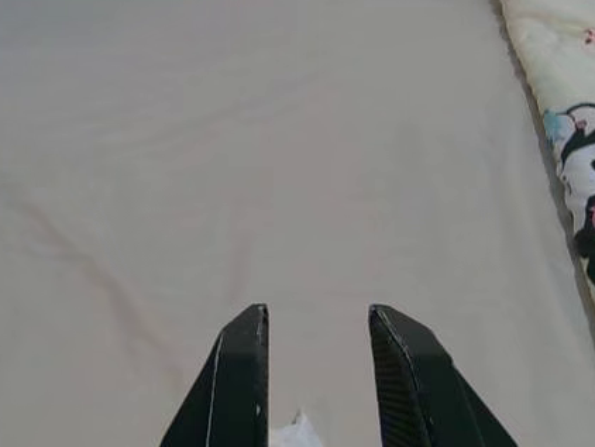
Need the closer of the spot at pixel (442, 176) and the spot at pixel (488, 274) to the camera. Reply in plain English.
From the camera's viewpoint, the closer of the spot at pixel (442, 176) and the spot at pixel (488, 274) is the spot at pixel (488, 274).
Tell me: the spot at pixel (416, 2) or the spot at pixel (24, 391), which is nearer the camera? Reply in plain English.
When the spot at pixel (416, 2) and the spot at pixel (24, 391) are compared by distance to the camera, the closer is the spot at pixel (24, 391).
Camera-wise, the spot at pixel (420, 185) or the spot at pixel (174, 258), which is closer? Reply in plain English.
Comparing the spot at pixel (420, 185) with the spot at pixel (174, 258), the nearer to the camera is the spot at pixel (174, 258).
Please tell me the depth of the spot at pixel (243, 112) as seen from the camera. In centimetres, please. Reply in plain English.
Relative to the camera, the spot at pixel (243, 112) sits at a depth of 61.5 cm.
Kindly provide the distance between the spot at pixel (420, 185) and the spot at pixel (24, 391). In centimetres, please. Reply in plain English.
The real-world distance between the spot at pixel (420, 185) and the spot at pixel (24, 391) is approximately 38.6 cm.
How far does the spot at pixel (416, 2) sit from the spot at pixel (243, 112)? In centimetres, please. Reply in plain English.
The distance of the spot at pixel (243, 112) from the spot at pixel (416, 2) is about 37.9 cm.
How far do you reckon the spot at pixel (442, 176) is from the spot at pixel (488, 274)? In centimetres, please. Reply in plain English.
Between the spot at pixel (442, 176) and the spot at pixel (488, 274), the distance is 12.1 cm.
